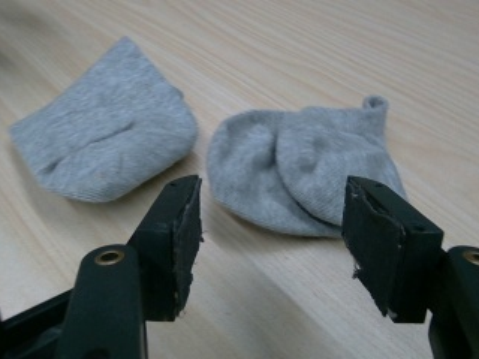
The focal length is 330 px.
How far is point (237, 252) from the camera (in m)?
0.142
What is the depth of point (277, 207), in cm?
14.1
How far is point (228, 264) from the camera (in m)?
0.138
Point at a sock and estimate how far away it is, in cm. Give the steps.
Location: (113, 132)
Endpoints: (42, 185), (170, 84)
Apparent size = sqrt((170 - 42)^2 + (185 - 84)^2) = 163 px
Real size ≈ 8.4 cm
Depth = focal length * real size / apparent size = 330 * 8.4 / 163 = 17.0 cm
